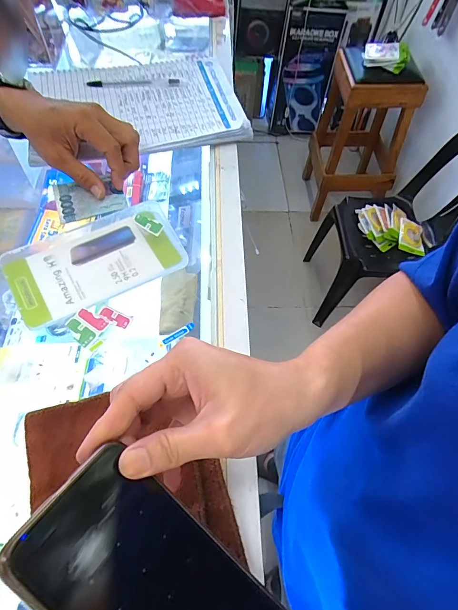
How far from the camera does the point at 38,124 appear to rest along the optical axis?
416 mm

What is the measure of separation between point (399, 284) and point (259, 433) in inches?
8.74

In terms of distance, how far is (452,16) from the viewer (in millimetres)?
1542

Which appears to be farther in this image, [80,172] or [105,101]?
[105,101]

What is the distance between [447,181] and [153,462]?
63.32 inches

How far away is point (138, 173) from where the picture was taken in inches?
33.00

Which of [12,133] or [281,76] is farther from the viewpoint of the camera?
[281,76]

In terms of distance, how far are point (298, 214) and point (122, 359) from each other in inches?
66.75

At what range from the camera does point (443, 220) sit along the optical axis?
139.9 centimetres

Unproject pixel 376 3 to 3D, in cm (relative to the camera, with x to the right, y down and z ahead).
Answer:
(87.2, -178.8, 215.5)

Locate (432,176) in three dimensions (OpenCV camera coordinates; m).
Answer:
(0.783, -0.497, 1.404)

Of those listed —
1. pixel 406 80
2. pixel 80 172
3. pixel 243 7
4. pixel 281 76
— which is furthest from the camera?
pixel 281 76

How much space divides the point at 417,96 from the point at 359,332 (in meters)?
1.629

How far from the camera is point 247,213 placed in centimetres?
200.2

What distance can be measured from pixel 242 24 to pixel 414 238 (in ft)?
5.416

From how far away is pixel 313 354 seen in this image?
26.6cm

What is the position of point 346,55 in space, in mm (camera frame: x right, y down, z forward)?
(519, -1097, 1602)

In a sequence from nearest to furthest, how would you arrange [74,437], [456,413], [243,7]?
[456,413]
[74,437]
[243,7]

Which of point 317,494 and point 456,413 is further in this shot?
point 317,494

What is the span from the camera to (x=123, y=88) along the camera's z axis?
562 mm

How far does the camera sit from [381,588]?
22.8 centimetres

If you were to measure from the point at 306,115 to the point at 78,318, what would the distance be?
2419mm

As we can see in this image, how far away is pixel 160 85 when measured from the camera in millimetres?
573
